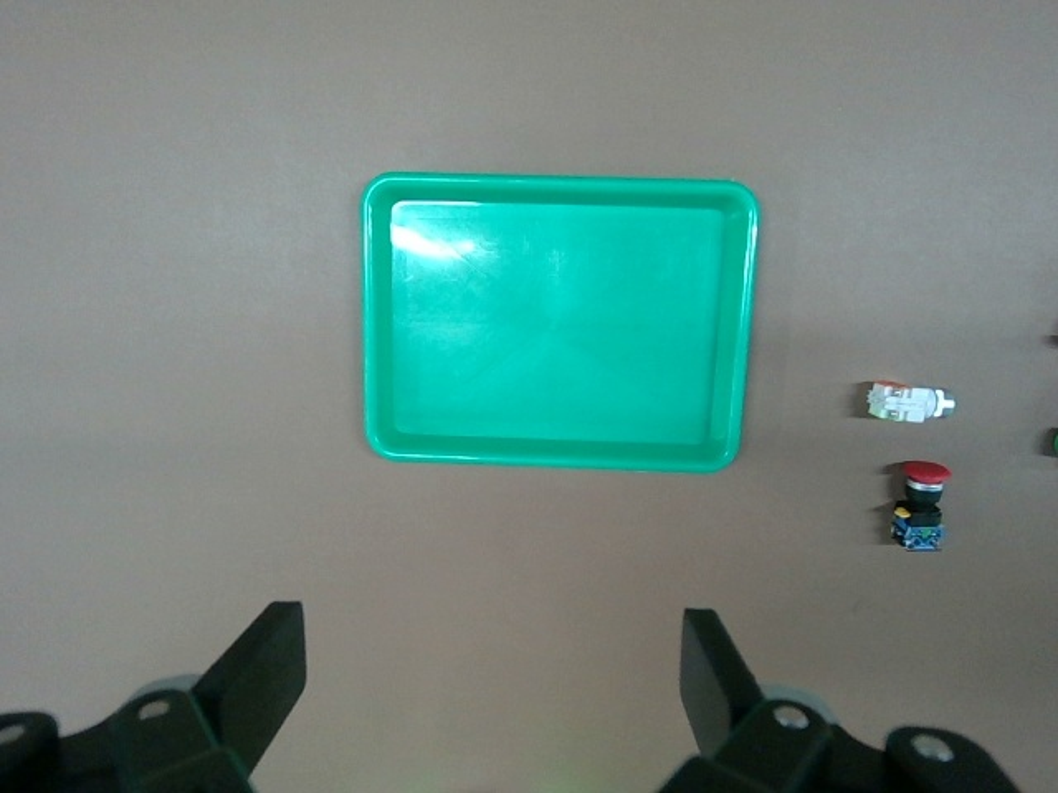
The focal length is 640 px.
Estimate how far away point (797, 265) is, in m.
0.565
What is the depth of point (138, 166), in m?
0.564
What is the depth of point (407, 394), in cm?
59.6
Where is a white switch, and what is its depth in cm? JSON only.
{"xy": [901, 402], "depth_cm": 55.1}
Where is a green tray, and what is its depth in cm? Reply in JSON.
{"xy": [384, 316], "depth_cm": 57.5}
